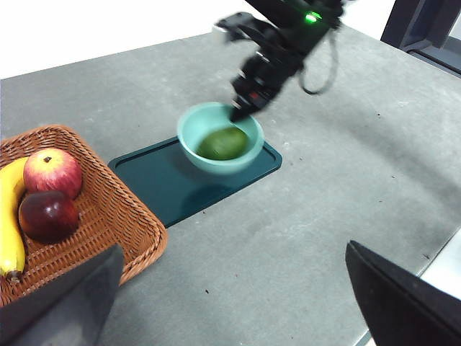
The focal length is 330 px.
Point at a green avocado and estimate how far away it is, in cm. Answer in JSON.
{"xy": [222, 143], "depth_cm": 50.5}
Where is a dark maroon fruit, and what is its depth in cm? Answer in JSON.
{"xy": [47, 215], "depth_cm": 38.3}
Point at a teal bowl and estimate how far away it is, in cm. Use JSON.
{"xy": [216, 160], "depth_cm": 49.6}
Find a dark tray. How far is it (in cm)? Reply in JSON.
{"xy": [166, 184], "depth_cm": 51.4}
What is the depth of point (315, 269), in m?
0.439
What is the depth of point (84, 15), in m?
0.693
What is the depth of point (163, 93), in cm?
69.5
